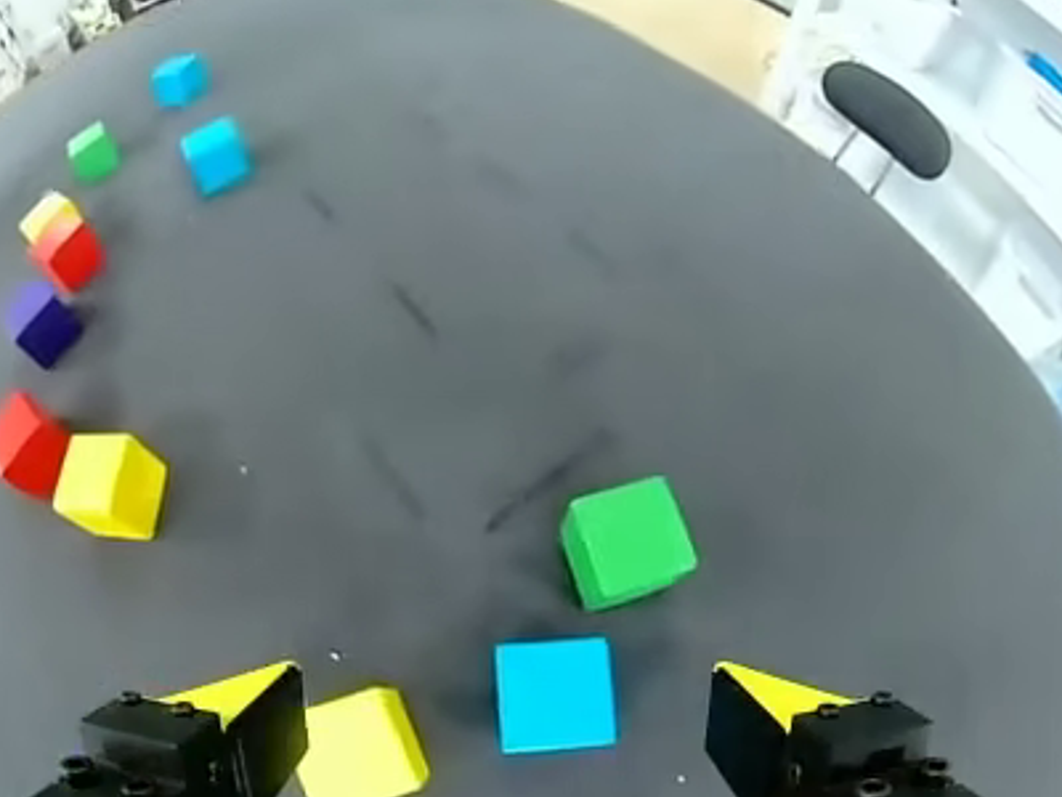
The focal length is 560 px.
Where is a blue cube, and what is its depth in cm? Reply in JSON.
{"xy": [553, 692], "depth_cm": 13.8}
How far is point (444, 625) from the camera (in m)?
0.173
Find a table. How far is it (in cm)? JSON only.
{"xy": [508, 256], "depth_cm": 23.3}
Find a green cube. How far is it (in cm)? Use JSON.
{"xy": [627, 540], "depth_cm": 15.6}
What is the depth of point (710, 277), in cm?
23.7
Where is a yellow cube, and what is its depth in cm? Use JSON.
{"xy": [362, 747], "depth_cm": 13.0}
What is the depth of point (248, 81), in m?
0.298
